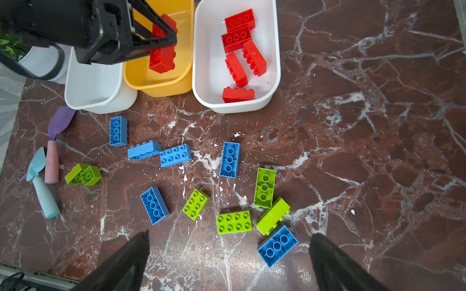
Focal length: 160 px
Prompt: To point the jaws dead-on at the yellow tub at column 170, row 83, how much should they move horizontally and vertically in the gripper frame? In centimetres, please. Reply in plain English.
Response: The in-plane displacement from the gripper axis to the yellow tub at column 170, row 83 amounts to 10.8 centimetres left and 4.5 centimetres up.

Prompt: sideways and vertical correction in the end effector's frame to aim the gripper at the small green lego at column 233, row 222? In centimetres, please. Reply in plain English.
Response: In gripper coordinates, pointing the fingers straight at the small green lego at column 233, row 222 calls for a shift of 1.5 centimetres right and 16.4 centimetres down.

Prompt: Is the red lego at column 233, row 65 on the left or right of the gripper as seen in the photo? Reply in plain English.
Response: To line up with the red lego at column 233, row 65, the gripper must shift right.

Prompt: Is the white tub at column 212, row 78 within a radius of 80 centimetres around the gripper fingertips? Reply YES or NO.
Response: YES

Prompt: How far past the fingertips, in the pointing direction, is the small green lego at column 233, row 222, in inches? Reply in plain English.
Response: To be level with the small green lego at column 233, row 222, the gripper must still advance 5.8 inches.

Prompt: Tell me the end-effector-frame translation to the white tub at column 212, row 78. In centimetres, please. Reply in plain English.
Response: In the gripper's own frame, the offset from the fingertips to the white tub at column 212, row 78 is 2.8 centimetres left, 4.9 centimetres up and 34.5 centimetres forward.

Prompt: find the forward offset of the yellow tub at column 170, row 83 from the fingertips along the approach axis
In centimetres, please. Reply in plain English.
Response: Counting only the direction the gripper points, the yellow tub at column 170, row 83 is ahead of the jaw tips by 28.6 centimetres.

